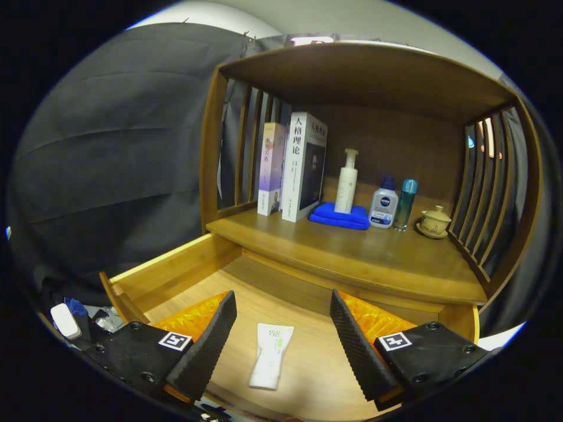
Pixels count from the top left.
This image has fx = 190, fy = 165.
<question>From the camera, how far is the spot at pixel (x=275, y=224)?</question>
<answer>40.5 cm</answer>
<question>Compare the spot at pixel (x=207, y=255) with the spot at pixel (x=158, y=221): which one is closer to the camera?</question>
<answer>The spot at pixel (x=207, y=255)</answer>
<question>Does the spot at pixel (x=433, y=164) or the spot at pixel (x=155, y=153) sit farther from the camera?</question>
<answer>The spot at pixel (x=155, y=153)</answer>
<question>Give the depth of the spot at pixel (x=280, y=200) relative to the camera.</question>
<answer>47.0 cm</answer>
